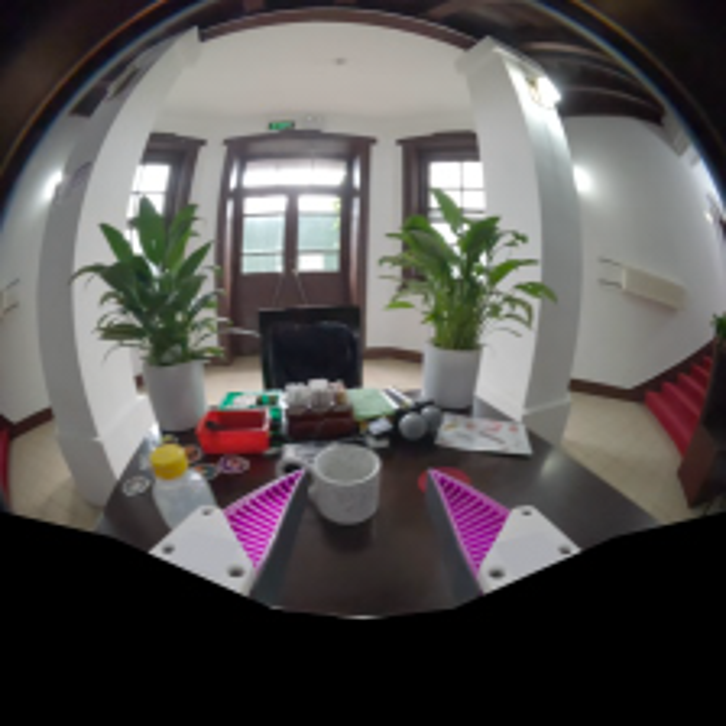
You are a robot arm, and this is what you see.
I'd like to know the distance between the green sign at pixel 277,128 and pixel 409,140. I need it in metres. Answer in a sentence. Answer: The direct distance between the green sign at pixel 277,128 and pixel 409,140 works out to 1.67 metres.
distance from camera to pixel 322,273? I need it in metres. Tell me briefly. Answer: Looking through the camera, pixel 322,273 is about 3.55 metres away.
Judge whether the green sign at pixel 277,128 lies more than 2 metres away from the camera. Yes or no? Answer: Yes
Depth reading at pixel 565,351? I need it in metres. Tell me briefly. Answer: The camera sees pixel 565,351 at a depth of 1.24 metres.
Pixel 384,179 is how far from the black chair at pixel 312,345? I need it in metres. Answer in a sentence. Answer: Between the black chair at pixel 312,345 and pixel 384,179, the distance is 2.92 metres.
